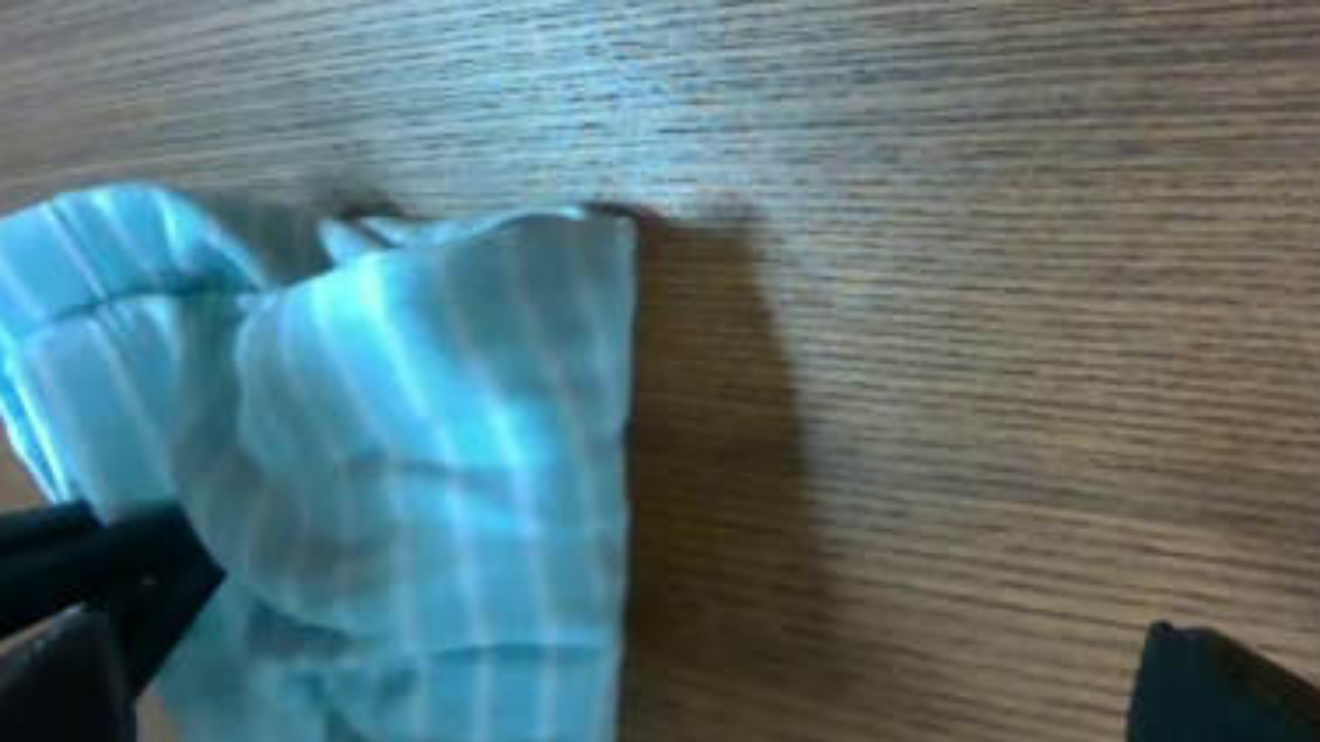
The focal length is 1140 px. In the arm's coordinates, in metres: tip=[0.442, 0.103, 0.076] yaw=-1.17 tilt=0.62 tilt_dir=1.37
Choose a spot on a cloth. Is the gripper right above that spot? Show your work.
Cloth: at (330, 379)
Spot straight below the gripper: (949, 451)
Error right in the picture ≈ -0.083 m
Error up in the picture ≈ 0.008 m
Picture right, in the arm's axes = (cos(yaw), sin(yaw)) = (cos(-1.17), sin(-1.17)) = (0.390, -0.921)
Picture up, in the arm's axes = (-sin(yaw), cos(yaw)) = (0.921, 0.390)
Move = error right * picture right + error up * picture up = -0.083 * (0.390, -0.921) + 0.008 * (0.921, 0.390) = (-0.025, 0.080) m
Target = tip + move = (0.442, 0.103) + (-0.025, 0.080) = (0.417, 0.183) m
Distance to move = sqrt((-0.025)^2 + 0.080^2) = 0.084 m
Lined up (within 0.02 m)? 0.084 >= 0.02, so no
